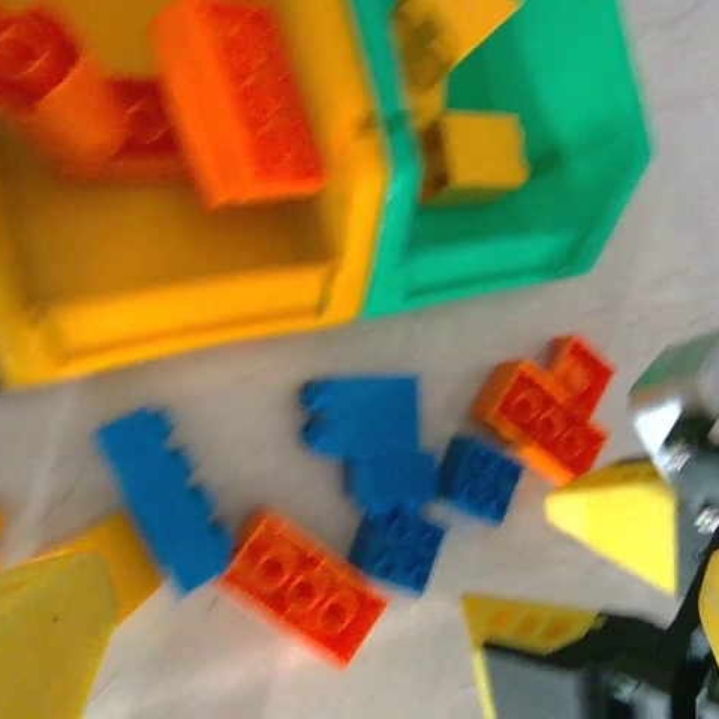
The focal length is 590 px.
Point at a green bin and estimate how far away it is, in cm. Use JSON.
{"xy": [531, 247], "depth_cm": 25.3}
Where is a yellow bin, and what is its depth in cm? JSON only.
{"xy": [158, 321], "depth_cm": 19.1}
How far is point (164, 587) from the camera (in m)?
0.225
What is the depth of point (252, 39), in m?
0.194
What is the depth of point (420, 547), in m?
0.245
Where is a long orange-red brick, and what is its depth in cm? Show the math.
Position in the image: (303, 586)
Opposite edges: (277, 622), (327, 551)
Size in pixels = √((327 − 277)² + (622 − 551)²) = 87 px
Physical size ≈ 3.2 cm
Distance from the camera = focal length × physical size ÷ size in pixels = 590 × 3.2 ÷ 87 = 21.7 cm
